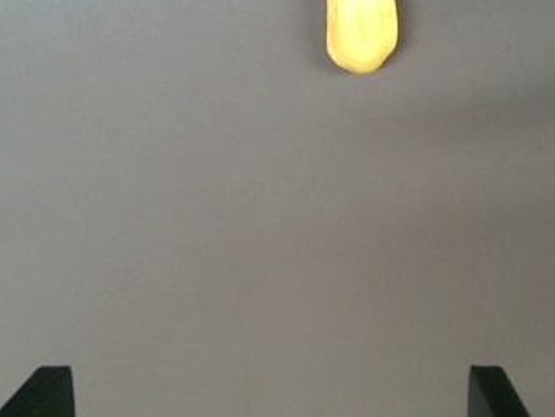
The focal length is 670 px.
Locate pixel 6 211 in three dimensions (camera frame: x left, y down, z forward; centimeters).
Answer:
(24.8, 0.2, 62.9)

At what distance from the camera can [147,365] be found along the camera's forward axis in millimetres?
676

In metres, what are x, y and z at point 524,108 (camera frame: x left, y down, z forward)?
(-0.209, -0.085, 0.549)

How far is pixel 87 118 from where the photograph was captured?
589mm

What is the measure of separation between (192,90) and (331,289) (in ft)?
0.724

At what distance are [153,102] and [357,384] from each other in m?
0.331

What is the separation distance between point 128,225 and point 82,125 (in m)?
0.100

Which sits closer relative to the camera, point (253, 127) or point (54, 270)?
point (253, 127)

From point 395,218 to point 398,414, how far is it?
20.6cm

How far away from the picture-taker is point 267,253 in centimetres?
62.0

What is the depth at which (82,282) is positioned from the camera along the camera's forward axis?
0.649m

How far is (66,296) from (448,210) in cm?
36.7

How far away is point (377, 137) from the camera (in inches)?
22.47

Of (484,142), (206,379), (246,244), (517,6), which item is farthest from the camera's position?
(206,379)

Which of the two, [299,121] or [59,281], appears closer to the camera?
[299,121]

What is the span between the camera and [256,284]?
2.073ft

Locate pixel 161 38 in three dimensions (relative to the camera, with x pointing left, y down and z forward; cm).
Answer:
(9.7, -14.2, 55.8)

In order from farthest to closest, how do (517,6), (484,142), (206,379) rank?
(206,379)
(484,142)
(517,6)

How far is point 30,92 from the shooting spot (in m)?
0.585

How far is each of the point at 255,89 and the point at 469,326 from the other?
0.296 meters

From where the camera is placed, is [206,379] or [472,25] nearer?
[472,25]

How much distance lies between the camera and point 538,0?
0.517 metres

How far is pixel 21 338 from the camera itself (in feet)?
2.222
